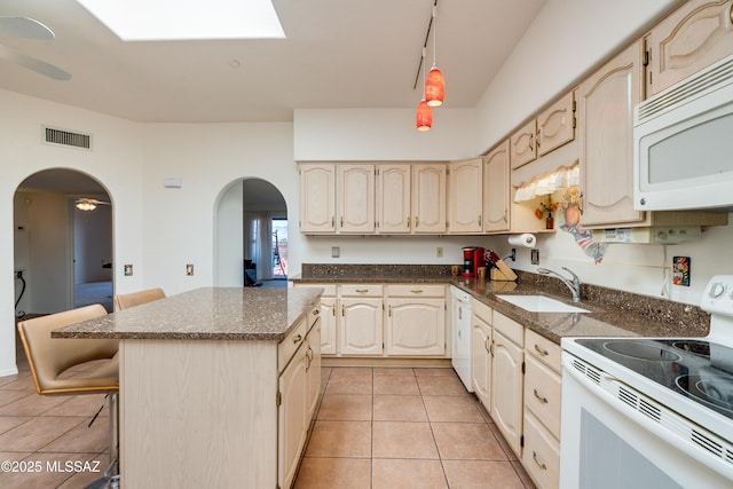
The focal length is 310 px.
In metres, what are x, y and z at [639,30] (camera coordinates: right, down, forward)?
(1.10, -0.87, 1.24)

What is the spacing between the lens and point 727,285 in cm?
106

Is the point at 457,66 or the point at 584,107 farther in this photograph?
the point at 457,66

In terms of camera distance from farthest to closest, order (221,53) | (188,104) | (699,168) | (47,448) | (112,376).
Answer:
1. (188,104)
2. (221,53)
3. (47,448)
4. (112,376)
5. (699,168)

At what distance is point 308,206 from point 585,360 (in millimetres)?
2756

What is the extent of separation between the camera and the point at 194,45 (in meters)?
2.25

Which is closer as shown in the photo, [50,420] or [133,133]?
[50,420]

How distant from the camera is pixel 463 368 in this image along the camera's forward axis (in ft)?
8.57

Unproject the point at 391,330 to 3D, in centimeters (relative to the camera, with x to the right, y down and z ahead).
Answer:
(25, 86, 306)

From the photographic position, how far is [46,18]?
2.01m

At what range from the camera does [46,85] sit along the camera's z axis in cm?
283

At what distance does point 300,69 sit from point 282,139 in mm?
1233

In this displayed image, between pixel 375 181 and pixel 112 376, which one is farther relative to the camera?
pixel 375 181

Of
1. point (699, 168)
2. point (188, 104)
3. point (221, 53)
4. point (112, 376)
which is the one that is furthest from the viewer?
point (188, 104)

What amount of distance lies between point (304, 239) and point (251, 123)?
1552mm

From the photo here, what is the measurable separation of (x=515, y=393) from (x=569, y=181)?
3.99 feet

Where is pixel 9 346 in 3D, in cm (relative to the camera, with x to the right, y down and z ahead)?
(-337, 96, 290)

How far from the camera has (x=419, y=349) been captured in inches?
120

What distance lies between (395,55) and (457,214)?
158cm

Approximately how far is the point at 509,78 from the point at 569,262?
1.48m

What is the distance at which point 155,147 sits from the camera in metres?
3.71

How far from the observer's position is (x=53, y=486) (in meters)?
1.58

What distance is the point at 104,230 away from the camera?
9.28m
